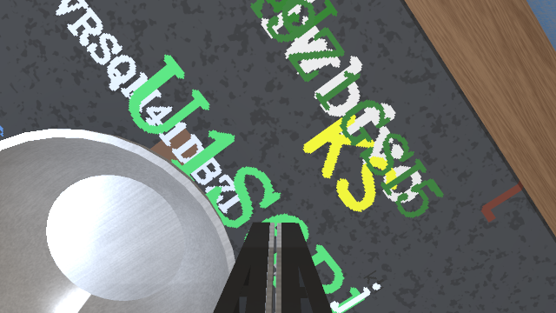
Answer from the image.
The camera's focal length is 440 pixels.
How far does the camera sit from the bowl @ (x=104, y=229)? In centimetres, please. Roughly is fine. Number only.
20
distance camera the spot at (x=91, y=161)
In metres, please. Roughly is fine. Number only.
0.18
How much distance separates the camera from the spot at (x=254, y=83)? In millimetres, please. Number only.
182
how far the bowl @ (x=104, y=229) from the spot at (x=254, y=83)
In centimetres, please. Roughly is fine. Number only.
9
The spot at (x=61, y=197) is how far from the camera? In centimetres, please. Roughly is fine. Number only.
19
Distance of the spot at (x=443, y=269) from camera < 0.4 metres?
yes
